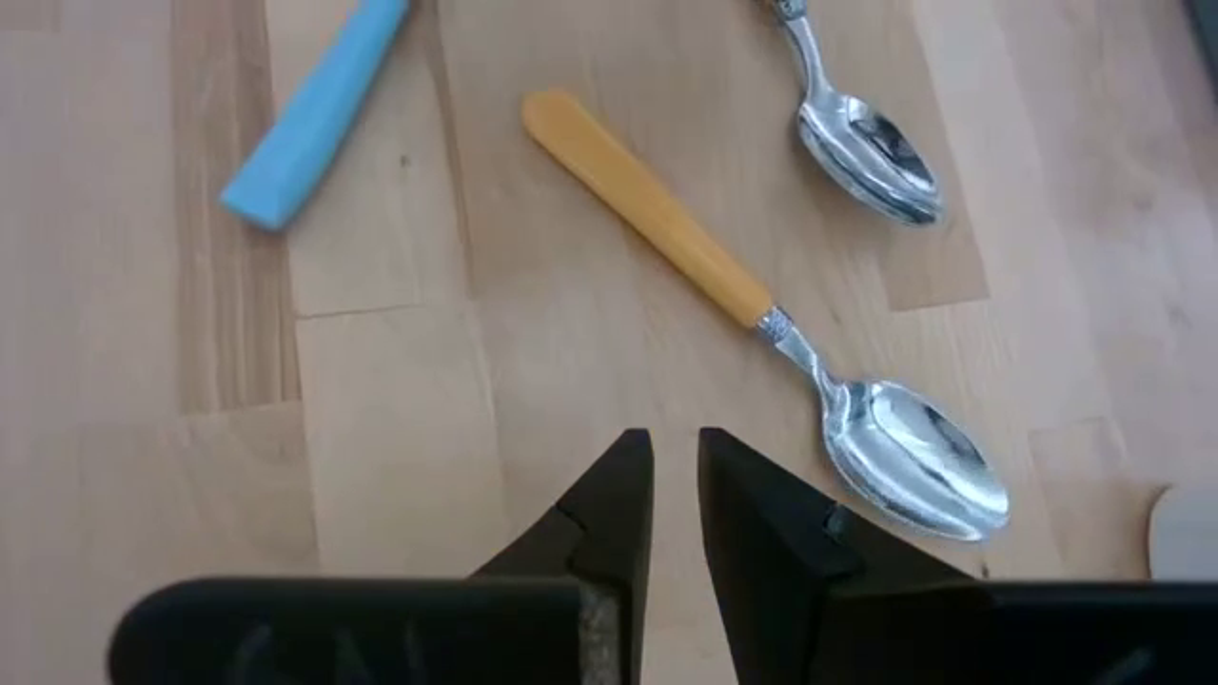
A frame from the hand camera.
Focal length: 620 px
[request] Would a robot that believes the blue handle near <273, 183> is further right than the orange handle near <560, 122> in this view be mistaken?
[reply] Yes.
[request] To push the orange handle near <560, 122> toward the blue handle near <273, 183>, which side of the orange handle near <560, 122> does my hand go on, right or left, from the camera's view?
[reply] Right.
